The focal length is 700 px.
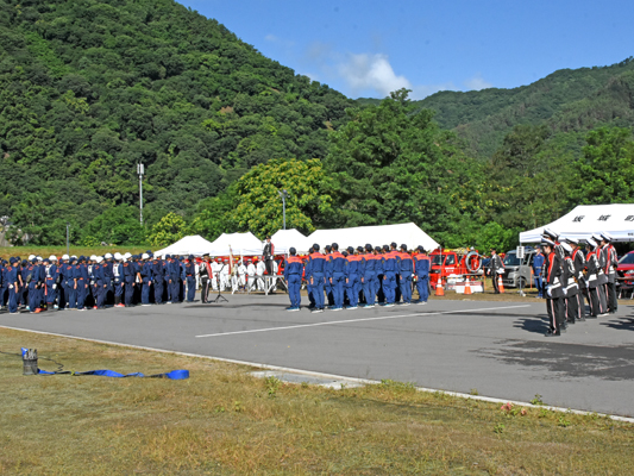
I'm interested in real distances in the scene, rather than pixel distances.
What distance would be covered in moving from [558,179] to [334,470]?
68329mm

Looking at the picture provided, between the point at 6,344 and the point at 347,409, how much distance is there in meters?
10.2

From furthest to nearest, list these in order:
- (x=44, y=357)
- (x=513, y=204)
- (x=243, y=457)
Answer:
(x=513, y=204) → (x=44, y=357) → (x=243, y=457)

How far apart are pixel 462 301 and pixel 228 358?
561 inches

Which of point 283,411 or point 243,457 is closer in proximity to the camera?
point 243,457

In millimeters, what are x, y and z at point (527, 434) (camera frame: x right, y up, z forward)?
(1947, -1820, 6402)

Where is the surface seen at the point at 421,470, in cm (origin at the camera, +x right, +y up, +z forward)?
(82, -181, 542)

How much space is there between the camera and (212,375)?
1008 cm

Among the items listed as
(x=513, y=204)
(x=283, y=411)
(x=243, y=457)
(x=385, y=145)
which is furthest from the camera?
(x=513, y=204)

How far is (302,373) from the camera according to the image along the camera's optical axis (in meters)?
10.3

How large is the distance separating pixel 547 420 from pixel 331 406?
231 cm

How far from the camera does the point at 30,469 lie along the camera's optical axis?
5.69 metres

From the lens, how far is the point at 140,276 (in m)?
28.3

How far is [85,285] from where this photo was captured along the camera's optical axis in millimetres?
27057

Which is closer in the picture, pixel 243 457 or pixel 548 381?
pixel 243 457

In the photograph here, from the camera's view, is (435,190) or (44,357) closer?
(44,357)

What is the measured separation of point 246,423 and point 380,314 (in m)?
13.2

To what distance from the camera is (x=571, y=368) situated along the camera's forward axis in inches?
399

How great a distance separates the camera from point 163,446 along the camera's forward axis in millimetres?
6119

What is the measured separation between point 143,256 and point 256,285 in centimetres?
936

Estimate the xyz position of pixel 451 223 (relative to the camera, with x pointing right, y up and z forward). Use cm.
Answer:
(1080, 120, 5577)

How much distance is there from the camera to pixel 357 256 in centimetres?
2294

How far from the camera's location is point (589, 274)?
17935 millimetres
